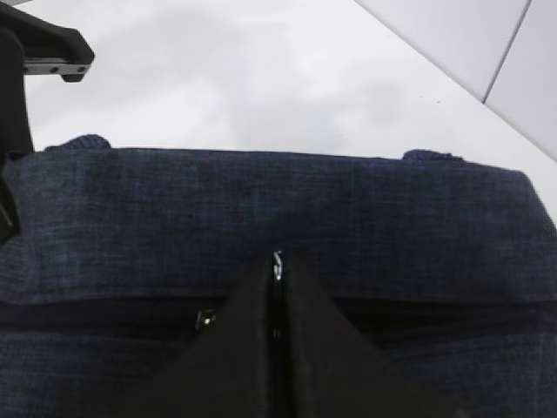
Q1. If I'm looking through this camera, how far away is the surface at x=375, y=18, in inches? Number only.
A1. 21.5

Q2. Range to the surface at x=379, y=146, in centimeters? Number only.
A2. 41.6

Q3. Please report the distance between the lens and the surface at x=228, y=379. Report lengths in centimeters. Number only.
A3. 6.5

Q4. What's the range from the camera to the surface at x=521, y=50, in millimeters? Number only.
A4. 379

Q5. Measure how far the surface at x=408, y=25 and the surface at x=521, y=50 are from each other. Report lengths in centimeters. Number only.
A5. 15.0

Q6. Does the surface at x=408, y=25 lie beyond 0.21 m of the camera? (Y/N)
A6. Y

